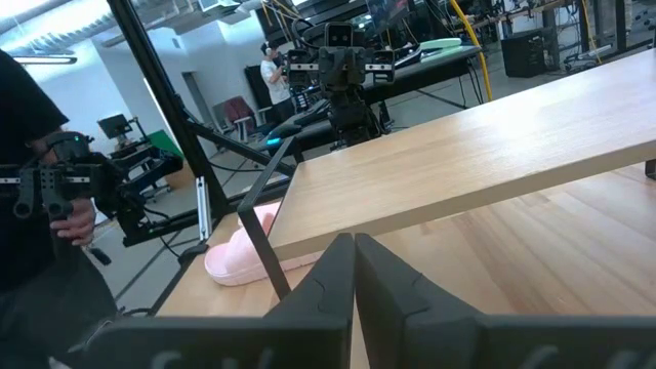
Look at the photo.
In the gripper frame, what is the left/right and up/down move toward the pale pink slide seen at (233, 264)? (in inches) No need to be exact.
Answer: 6 in to the left and 9 in down
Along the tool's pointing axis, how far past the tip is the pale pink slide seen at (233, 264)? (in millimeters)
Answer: 320 mm
